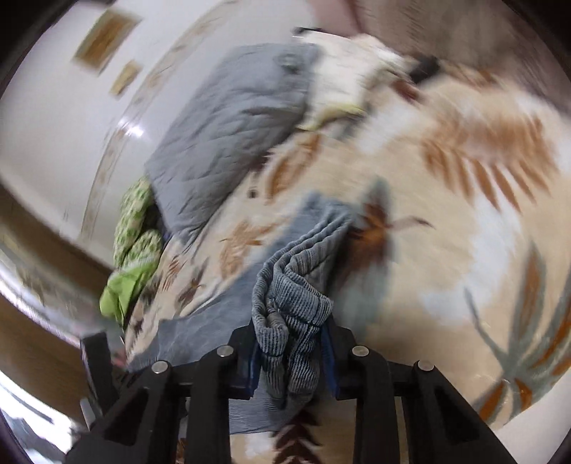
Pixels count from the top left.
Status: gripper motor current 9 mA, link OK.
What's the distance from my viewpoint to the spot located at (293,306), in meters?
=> 0.104
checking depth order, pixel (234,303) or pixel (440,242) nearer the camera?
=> pixel (440,242)
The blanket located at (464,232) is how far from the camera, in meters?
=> 0.122
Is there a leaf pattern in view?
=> Yes, there is a leaf pattern on the bedding.
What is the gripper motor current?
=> The gripper motor current is 9 mA.
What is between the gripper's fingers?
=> Cloth
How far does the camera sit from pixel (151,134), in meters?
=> 0.756
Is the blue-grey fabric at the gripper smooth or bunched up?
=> It is bunched up.
